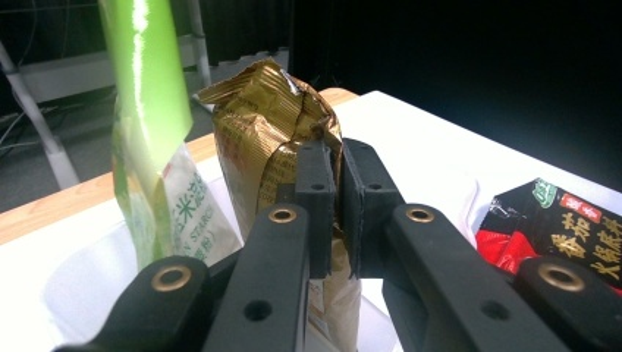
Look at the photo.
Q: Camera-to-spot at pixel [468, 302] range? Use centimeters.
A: Around 4.9 centimetres
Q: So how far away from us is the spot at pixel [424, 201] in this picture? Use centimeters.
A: Around 33.6 centimetres
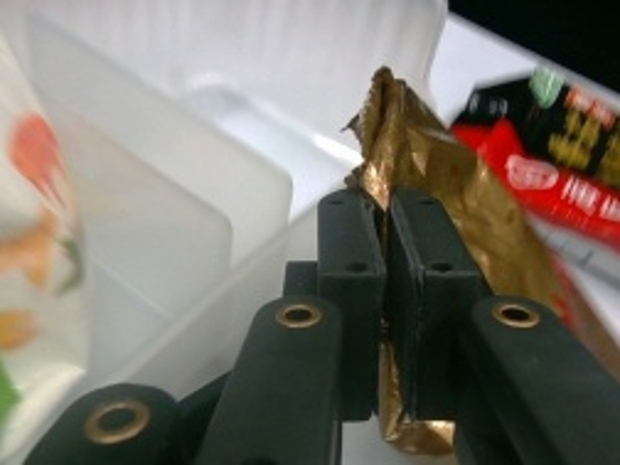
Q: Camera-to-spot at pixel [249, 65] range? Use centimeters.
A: Around 29.3 centimetres
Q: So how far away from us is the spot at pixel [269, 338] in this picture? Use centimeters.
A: Around 7.0 centimetres
